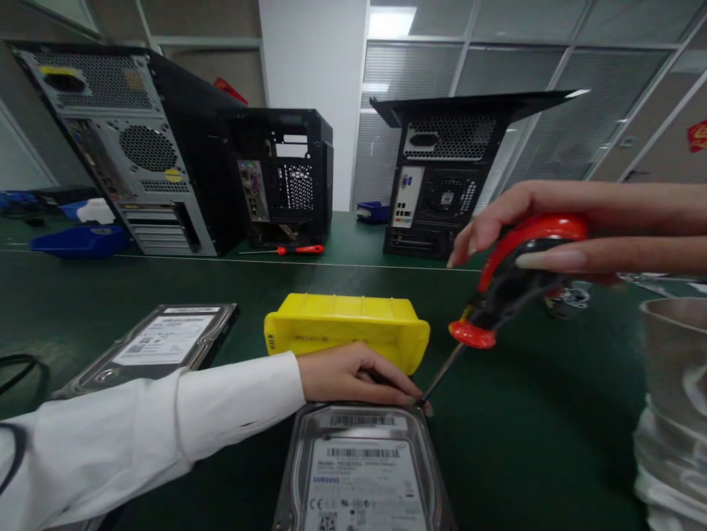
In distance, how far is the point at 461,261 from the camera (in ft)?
0.45

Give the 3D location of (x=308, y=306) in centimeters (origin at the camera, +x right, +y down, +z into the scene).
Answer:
(-4.3, 5.3, 21.9)

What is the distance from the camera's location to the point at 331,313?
0.696 ft

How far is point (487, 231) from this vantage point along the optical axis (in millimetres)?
109

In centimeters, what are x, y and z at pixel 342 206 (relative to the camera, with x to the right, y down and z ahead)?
(-15.5, -101.5, 297.4)

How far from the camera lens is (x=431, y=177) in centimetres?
44.7

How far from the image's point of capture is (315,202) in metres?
0.50

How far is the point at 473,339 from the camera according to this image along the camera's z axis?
140mm

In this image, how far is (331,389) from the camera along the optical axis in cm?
17.4

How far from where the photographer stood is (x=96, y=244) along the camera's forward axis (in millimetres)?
468

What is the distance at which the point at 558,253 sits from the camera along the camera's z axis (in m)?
0.10

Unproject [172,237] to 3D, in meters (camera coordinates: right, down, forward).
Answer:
(-0.390, -0.080, 0.475)

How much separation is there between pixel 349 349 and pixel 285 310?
0.07 meters
